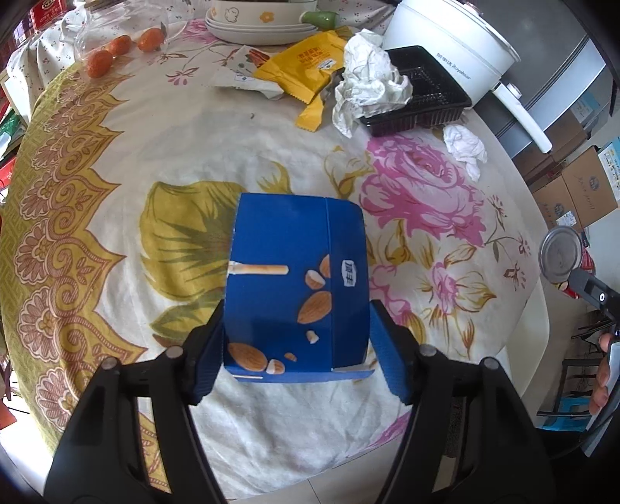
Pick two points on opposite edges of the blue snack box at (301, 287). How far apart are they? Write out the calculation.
Real span ≈ 6.8 cm
Edge pixels: (226, 288), (368, 287)
Span in pixels = sqrt((368 - 226)^2 + (288 - 287)^2) = 142 px
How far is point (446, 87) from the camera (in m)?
0.172
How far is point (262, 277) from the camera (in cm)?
10.5
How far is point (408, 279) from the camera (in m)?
0.166
